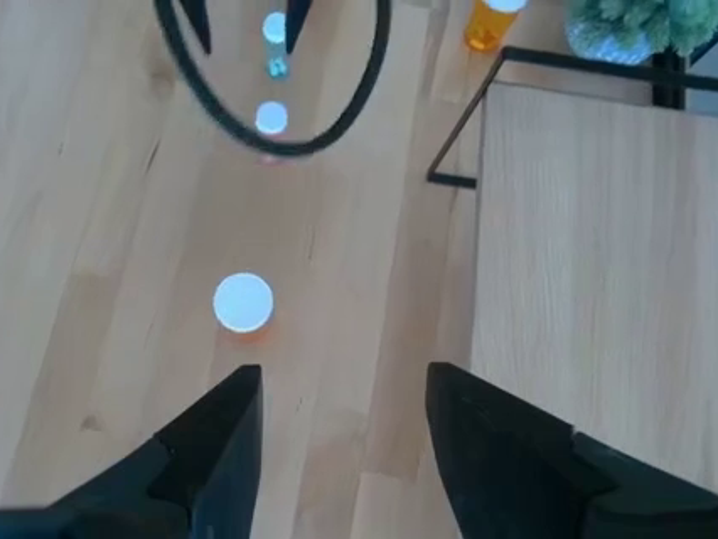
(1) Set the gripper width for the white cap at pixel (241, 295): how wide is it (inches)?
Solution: Just about 1.8 in.
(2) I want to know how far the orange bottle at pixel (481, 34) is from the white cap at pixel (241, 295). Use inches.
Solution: Estimated: 14.6 in.
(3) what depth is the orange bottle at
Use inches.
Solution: Its depth is about 21.6 in.
